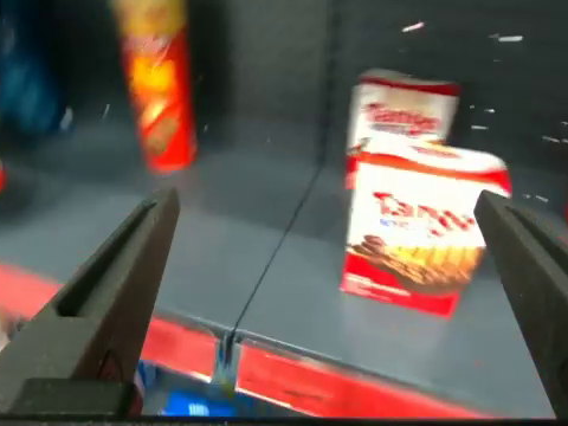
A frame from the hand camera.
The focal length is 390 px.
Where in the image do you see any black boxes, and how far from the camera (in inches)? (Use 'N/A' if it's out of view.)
N/A
How much distance separates the camera from the point at x=326, y=335 (inches)?
Maybe 12.2 inches.
What's the distance to the wafer boxes @ x=417, y=231 from the camera position (inches)? (Use 'N/A' if it's out of view.)
Depth: 11.1 inches.
